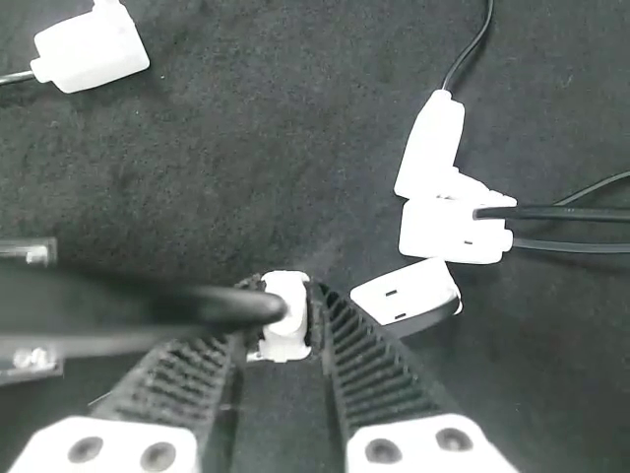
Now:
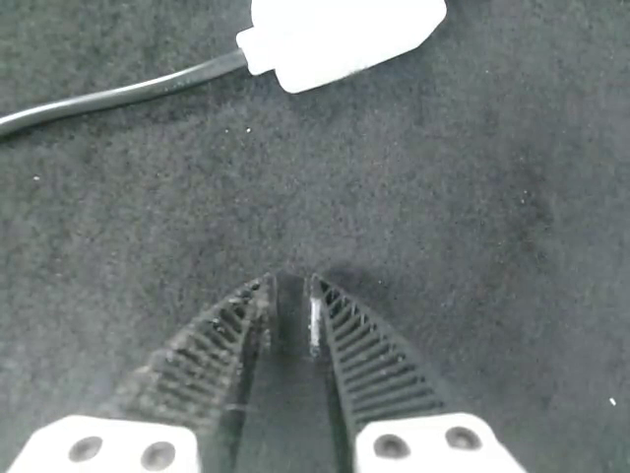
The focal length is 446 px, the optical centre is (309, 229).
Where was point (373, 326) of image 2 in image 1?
on the gripper
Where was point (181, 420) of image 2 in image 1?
on the gripper
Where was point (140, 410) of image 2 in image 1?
on the gripper
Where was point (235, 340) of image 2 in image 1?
on the gripper
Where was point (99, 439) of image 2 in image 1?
on the gripper
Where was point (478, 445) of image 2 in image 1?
on the gripper
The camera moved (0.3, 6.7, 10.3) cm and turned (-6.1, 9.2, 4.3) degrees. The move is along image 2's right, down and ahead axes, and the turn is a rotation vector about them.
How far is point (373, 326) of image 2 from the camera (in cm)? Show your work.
In image 1: it moves with the camera, so can't triangulate
Depth: about 10.5 cm
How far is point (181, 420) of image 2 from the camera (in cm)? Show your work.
In image 1: it moves with the camera, so can't triangulate
Depth: about 8.0 cm
